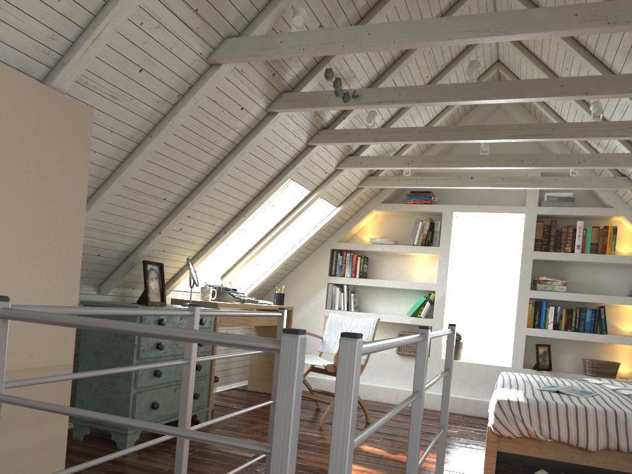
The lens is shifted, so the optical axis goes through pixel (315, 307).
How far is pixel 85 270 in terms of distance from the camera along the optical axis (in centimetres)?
312

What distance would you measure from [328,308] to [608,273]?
2474mm

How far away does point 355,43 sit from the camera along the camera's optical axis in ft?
6.97

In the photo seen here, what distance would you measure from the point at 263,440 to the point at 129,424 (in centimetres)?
242

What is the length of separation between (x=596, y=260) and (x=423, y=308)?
4.83 ft

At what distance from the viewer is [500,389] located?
125 inches

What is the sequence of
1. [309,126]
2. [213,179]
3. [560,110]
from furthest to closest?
[560,110] → [309,126] → [213,179]

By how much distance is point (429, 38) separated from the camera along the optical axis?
203 centimetres

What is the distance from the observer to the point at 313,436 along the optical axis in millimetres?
3498

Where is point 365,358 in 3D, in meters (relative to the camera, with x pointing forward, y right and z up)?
(4.02, 0.37, -0.38)

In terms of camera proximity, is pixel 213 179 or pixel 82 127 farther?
pixel 213 179

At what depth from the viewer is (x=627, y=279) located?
4.55 m

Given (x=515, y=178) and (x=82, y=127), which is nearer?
(x=82, y=127)

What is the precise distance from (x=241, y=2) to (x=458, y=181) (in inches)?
101

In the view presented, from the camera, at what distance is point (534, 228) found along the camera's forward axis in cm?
462

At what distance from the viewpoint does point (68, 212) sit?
2.04 m

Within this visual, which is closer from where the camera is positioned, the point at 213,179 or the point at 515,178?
the point at 213,179

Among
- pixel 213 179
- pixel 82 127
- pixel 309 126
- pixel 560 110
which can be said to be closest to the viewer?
pixel 82 127

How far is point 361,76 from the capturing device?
3.24m

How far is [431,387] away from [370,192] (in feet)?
6.09

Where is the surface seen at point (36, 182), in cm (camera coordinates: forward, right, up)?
(190, -98, 44)

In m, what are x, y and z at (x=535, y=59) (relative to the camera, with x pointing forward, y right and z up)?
(3.63, 1.47, 1.66)

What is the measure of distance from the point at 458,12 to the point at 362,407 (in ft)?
8.74
